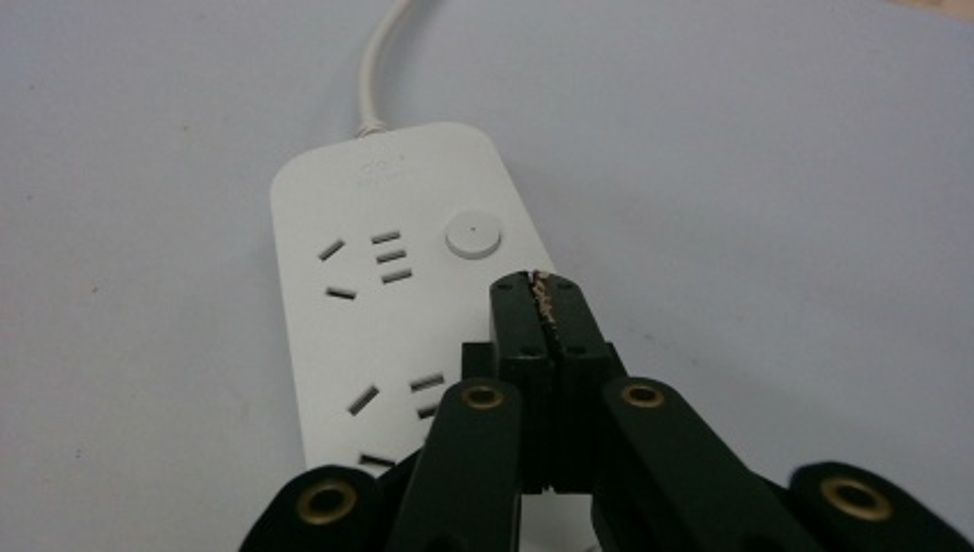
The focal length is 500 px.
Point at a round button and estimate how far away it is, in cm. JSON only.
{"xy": [474, 226], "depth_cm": 13.0}
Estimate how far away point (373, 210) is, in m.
0.134
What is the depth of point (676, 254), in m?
0.164
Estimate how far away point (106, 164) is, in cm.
18.2
